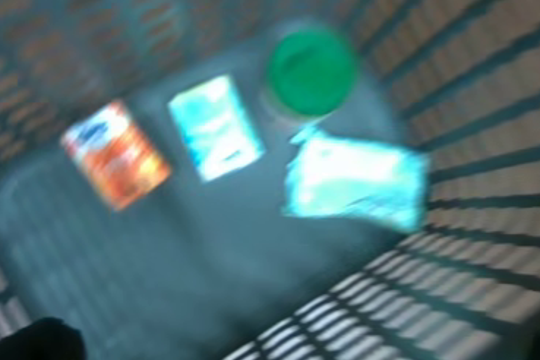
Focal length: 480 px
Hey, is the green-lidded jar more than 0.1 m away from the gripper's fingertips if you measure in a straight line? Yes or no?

Yes.

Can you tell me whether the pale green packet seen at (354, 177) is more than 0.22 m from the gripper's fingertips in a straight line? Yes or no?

Yes.

